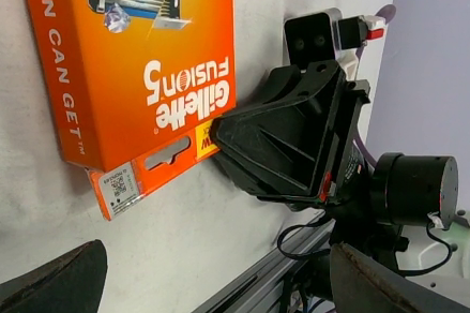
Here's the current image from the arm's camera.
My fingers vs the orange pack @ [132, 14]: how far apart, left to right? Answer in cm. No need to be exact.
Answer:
For the fingers to line up with the orange pack @ [132, 14], the hand should shift 3 centimetres to the left.
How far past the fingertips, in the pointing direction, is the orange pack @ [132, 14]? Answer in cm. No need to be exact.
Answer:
Along where the gripper points, the separation between its tips and the orange pack @ [132, 14] is 7 centimetres.
